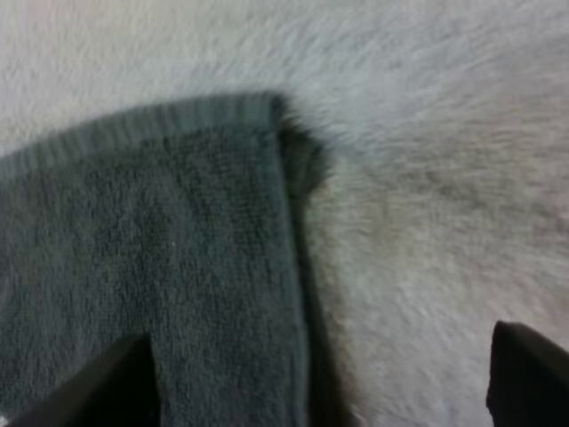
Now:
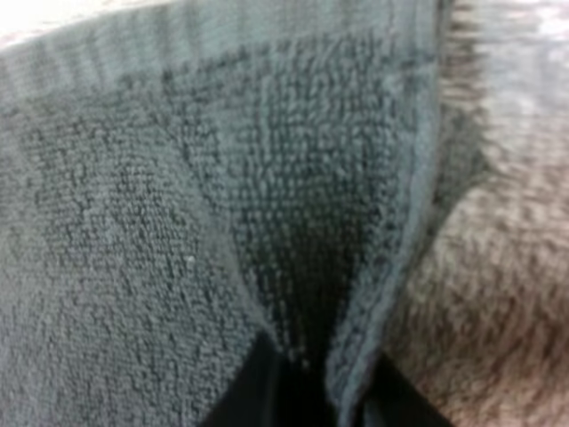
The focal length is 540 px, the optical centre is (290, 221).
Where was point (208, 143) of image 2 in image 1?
[191, 173]
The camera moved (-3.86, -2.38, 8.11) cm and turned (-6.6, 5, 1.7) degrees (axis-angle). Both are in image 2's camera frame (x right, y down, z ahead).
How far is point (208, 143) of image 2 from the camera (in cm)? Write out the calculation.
In image 1: (191, 173)
Lens distortion: small
With the camera's turn undone = (191, 173) rotated by (6.6, -5, -1.7) degrees = (137, 111)
Parallax in x = 137 - 208 = -71 px
Pixels from centre = 137 - 290 = -153 px
Depth = (focal length · move right - pixels from centre · move ahead) / parallax = (540 · (-3.86) - (-153) · 8.11) / (-71) = (-2084.4 - (-1240.83)) / (-71) = -843.57 / (-71) = 11.9 cm
